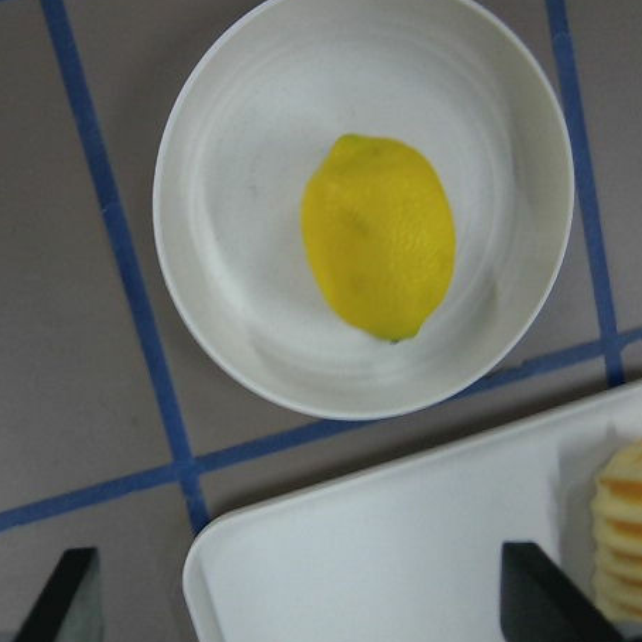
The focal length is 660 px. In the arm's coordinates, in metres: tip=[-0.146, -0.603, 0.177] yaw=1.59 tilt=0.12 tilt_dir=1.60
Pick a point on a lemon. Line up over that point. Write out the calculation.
Lemon: at (378, 231)
Spot straight below the gripper: (229, 399)
Error right in the picture ~ 0.056 m
Error up in the picture ~ 0.081 m
Picture right, in the arm's axes = (cos(yaw), sin(yaw)) = (cos(1.59), sin(1.59)) = (-0.019, 1.000)
Picture up, in the arm's axes = (-sin(yaw), cos(yaw)) = (-1.000, -0.019)
Move = error right * picture right + error up * picture up = 0.056 * (-0.019, 1.000) + 0.081 * (-1.000, -0.019) = (-0.082, 0.054) m
New position = tip + move = (-0.146, -0.603) + (-0.082, 0.054) = (-0.228, -0.549) m
Length of the move = sqrt((-0.082)**2 + 0.054**2) = 0.098 m
Lined up already (within 0.02 m)? 0.098 >= 0.02, so no
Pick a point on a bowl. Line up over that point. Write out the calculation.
Bowl: at (409, 61)
Spot straight below the gripper: (229, 399)
Error right in the picture ~ 0.088 m
Error up in the picture ~ 0.161 m
Picture right, in the arm's axes = (cos(yaw), sin(yaw)) = (cos(1.59), sin(1.59)) = (-0.019, 1.000)
Picture up, in the arm's axes = (-sin(yaw), cos(yaw)) = (-1.000, -0.019)
Move = error right * picture right + error up * picture up = 0.088 * (-0.019, 1.000) + 0.161 * (-1.000, -0.019) = (-0.163, 0.085) m
New position = tip + move = (-0.146, -0.603) + (-0.163, 0.085) = (-0.309, -0.518) m
Length of the move = sqrt((-0.163)**2 + 0.085**2) = 0.184 m
Lined up already (within 0.02 m)? 0.184 >= 0.02, so no
